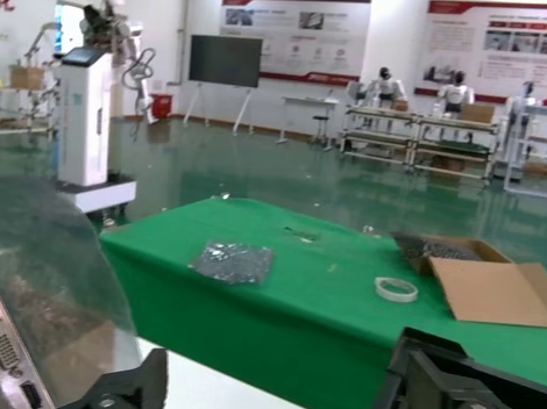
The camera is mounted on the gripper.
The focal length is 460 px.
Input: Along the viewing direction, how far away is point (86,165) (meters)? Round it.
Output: 2.98 meters
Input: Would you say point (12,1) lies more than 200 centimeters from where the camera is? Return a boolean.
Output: true
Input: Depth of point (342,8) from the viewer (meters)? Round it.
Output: 6.95 meters
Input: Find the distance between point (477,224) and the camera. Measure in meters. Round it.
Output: 4.21 meters
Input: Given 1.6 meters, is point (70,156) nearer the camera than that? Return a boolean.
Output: false
